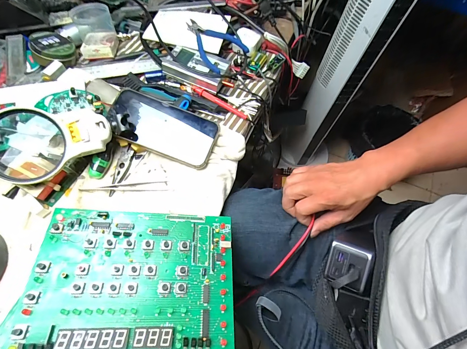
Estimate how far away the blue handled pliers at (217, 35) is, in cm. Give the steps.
Edges: (187, 26), (220, 72)
Real size across the line of sight ≈ 10.1 cm
Apparent size = √((220 − 187)² + (72 − 26)²) = 57 px
Focal length ≈ 260 px
Distance = focal length × real size ÷ apparent size = 260 × 10.1 ÷ 57 = 46.1 cm
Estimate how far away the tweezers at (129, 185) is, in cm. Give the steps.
Edges: (79, 190), (168, 182)
Real size across the line of sight ≈ 12.6 cm
Apparent size = √((168 − 79)² + (190 − 182)²) = 89 px
Distance = focal length × real size ÷ apparent size = 260 × 12.6 ÷ 89 = 36.8 cm
